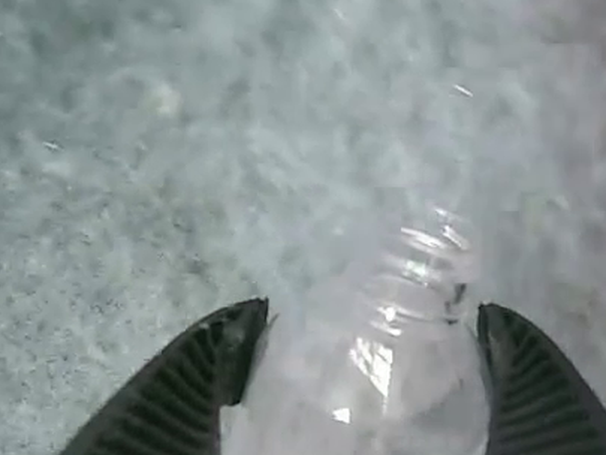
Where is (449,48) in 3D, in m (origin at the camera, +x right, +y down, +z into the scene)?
(0.034, -0.042, 0.157)

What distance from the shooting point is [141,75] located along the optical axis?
156 millimetres

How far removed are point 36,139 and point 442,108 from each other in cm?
9.4

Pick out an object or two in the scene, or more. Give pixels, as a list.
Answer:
- clear bottle (391,347)

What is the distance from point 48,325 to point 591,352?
5.53 inches

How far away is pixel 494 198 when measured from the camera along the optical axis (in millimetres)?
167

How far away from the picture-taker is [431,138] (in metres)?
0.16

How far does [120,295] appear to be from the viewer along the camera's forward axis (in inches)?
6.72

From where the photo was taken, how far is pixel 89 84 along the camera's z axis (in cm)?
15.6

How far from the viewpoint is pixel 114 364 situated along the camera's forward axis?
17.6 cm

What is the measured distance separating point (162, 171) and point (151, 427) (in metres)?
0.08

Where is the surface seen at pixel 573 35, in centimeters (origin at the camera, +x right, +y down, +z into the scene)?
(6.4, -4.6, 15.7)

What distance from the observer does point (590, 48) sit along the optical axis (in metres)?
0.16

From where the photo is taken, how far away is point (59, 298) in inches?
6.69

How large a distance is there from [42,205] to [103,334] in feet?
0.12
